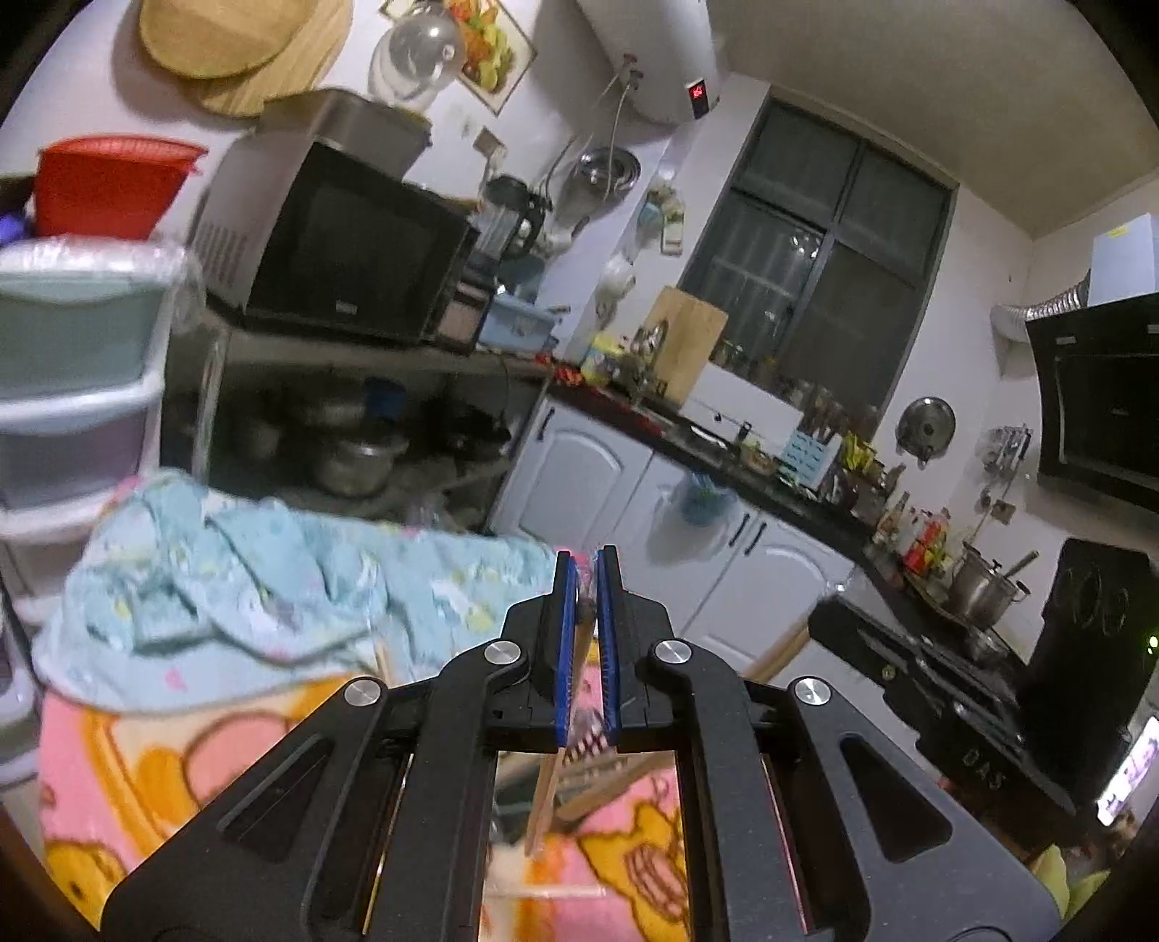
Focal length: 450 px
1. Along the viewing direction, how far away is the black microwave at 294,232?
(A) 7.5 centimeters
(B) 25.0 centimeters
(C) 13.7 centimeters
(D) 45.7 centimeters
(D)
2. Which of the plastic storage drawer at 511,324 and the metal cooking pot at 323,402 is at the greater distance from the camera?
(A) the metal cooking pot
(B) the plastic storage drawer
(B)
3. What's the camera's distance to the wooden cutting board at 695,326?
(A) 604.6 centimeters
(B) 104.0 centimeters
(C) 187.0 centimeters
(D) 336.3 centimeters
(C)
